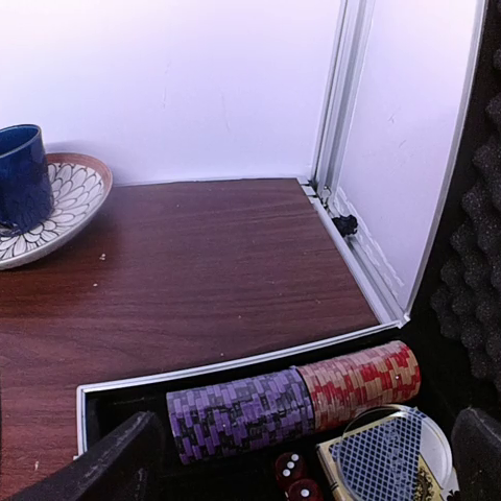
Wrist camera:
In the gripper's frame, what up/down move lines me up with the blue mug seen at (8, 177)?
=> 2.0 in up
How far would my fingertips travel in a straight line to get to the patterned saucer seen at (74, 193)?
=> approx. 14.4 in
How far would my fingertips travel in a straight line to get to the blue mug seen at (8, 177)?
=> approx. 12.2 in
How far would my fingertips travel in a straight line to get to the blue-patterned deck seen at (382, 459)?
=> approx. 3.6 in
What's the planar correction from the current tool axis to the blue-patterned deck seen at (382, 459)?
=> 1.5 in right / 2.9 in down
